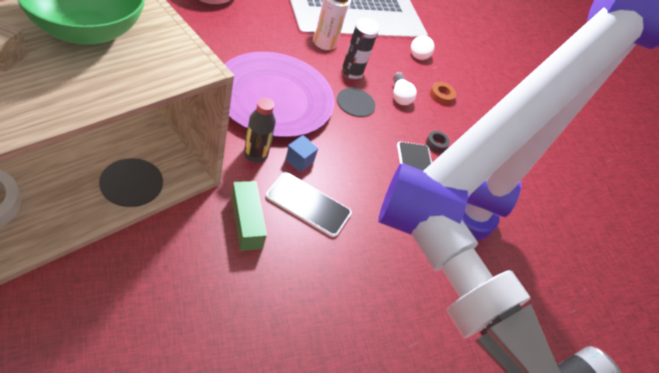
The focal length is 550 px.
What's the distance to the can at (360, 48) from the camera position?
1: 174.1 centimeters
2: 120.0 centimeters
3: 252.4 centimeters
2

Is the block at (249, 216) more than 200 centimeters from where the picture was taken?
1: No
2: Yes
1

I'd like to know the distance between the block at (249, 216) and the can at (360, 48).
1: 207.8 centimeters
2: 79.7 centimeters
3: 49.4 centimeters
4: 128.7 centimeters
3

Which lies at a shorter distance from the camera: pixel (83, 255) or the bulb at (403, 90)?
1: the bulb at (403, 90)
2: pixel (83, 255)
2

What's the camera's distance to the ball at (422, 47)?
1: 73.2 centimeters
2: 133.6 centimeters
2

